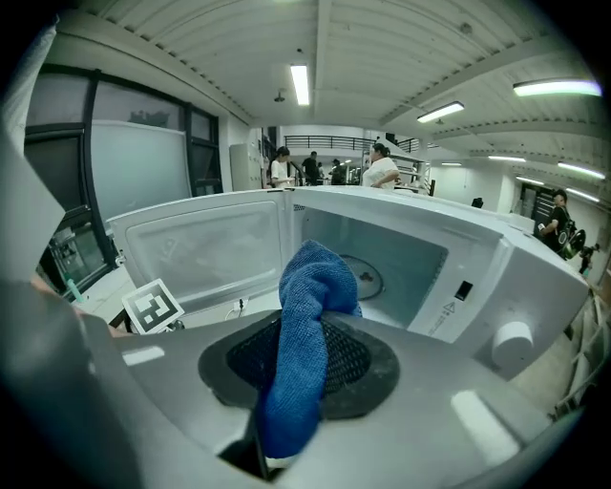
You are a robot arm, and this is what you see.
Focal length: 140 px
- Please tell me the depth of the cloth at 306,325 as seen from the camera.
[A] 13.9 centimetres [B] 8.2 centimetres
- B
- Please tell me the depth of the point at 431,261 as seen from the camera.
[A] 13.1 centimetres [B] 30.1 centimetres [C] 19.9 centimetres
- B
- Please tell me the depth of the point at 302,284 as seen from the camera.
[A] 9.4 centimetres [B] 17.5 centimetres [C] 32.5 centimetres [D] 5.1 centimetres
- A
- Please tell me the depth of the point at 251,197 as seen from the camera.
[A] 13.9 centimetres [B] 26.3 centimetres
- B
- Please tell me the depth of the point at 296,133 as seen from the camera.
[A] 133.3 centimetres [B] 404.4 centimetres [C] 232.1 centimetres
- B
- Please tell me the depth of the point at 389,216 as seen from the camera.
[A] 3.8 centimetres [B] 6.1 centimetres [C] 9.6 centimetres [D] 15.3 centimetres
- D
